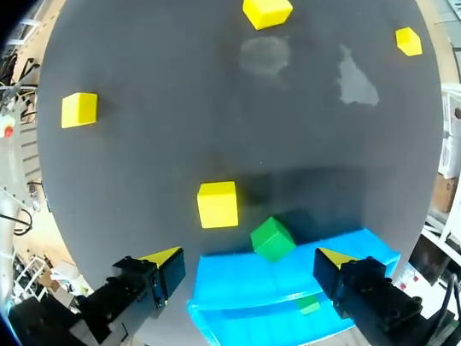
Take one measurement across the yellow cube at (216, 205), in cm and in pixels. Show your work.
Real size ≈ 3.1 cm
Opposite edges: (197, 207), (238, 203)
Size in pixels = √((238 − 197)² + (207 − 203)²) = 41 px
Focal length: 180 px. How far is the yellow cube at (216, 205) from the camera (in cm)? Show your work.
Depth = focal length × real size / size in pixels = 180 × 3.1 / 41 = 13.6 cm
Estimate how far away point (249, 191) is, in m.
0.16
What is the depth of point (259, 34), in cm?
11.4
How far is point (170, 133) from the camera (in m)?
0.14
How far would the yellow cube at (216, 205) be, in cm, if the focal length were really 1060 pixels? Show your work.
Depth = focal length × real size / size in pixels = 1060 × 3.1 / 41 = 80.1 cm
